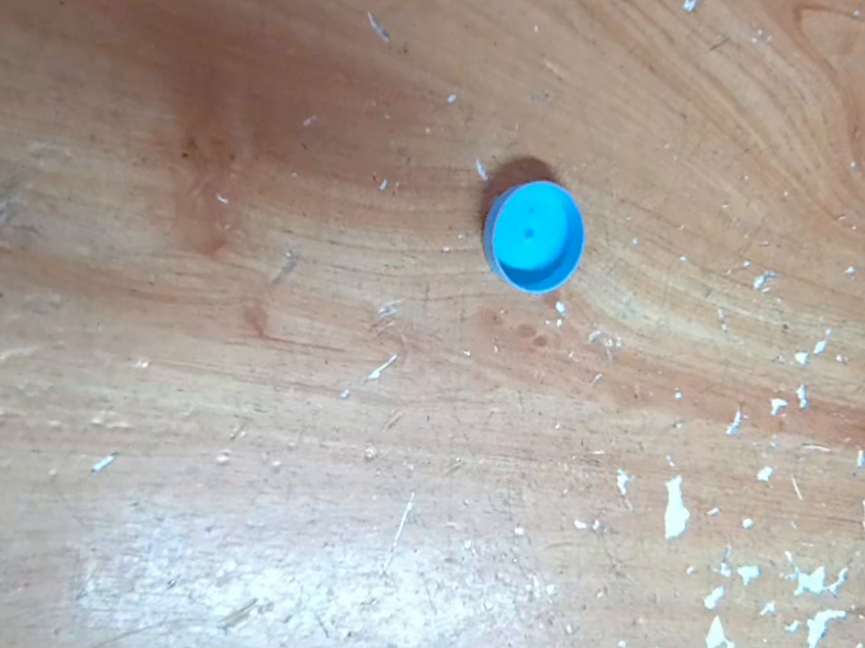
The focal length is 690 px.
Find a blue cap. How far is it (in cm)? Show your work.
Location: (533, 232)
Edges: (483, 237), (584, 237)
Size in the image = 584 - 483 = 101 px
Physical size ≈ 2.7 cm
Depth = focal length * physical size / size in the image = 690 * 2.7 / 101 = 18.4 cm
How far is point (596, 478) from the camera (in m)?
0.209
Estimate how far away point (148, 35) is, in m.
0.141
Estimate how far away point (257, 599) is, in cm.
17.5
